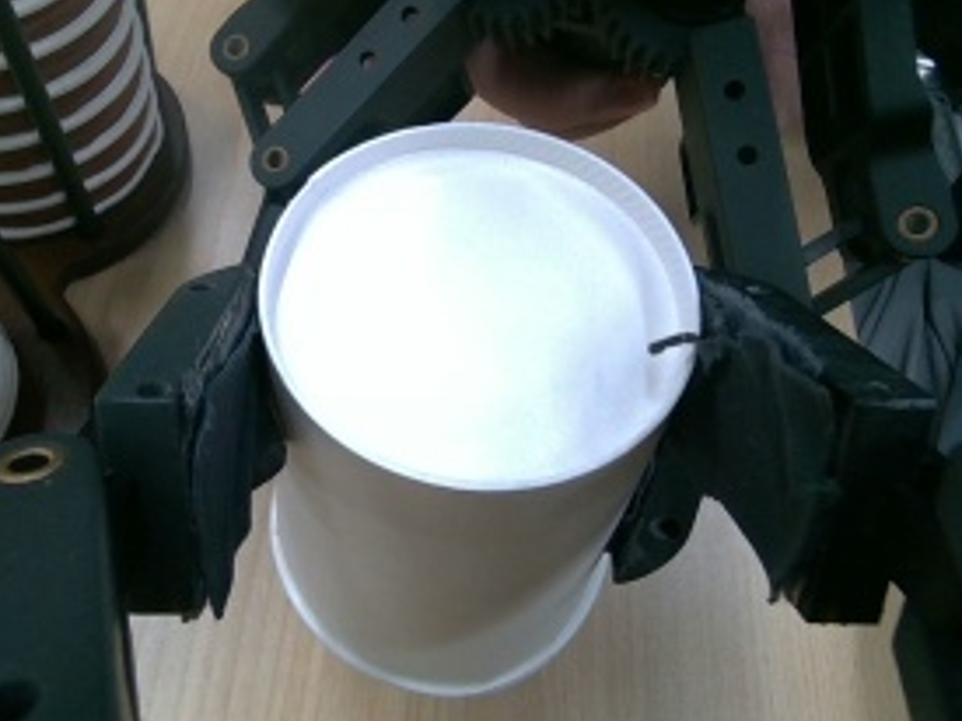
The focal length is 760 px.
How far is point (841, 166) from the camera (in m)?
0.121
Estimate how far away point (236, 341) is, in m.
0.088
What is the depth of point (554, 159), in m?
0.107
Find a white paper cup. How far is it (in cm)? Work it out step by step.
Position in the image: (481, 274)
Opposite edges: (262, 323), (637, 479)
Size in the image = sqrt((637 - 262)^2 + (479 - 323)^2) = 406 px
Real size ≈ 4.8 cm
Distance = focal length * real size / size in the image = 760 * 4.8 / 406 = 9.0 cm
